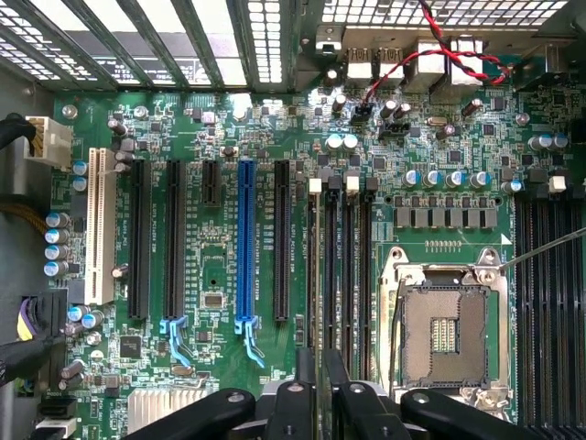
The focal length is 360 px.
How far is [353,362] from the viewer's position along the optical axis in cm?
20.8

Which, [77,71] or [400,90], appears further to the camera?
[400,90]

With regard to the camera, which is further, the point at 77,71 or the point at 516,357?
the point at 516,357

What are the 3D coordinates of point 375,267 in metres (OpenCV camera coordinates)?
(0.049, 0.025, 0.213)

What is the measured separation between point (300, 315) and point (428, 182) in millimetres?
107

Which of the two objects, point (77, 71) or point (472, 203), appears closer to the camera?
point (77, 71)

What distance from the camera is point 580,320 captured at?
0.694ft

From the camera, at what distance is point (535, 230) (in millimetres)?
214

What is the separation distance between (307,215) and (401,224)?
55 mm

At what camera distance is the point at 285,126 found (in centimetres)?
21.6

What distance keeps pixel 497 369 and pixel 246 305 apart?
0.502 feet

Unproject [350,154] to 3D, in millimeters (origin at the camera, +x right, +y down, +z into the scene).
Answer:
(35, -42, 216)

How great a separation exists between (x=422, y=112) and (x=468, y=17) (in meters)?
0.06

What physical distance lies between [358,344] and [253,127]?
142 mm

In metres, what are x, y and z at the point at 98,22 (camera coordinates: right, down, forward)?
(-0.080, -0.084, 0.148)

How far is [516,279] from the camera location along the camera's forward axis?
0.21m

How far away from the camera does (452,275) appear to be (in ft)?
0.70

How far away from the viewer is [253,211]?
20.8 cm

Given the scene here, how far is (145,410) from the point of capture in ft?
0.66

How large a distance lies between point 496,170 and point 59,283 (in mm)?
267

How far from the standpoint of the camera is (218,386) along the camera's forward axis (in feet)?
0.68
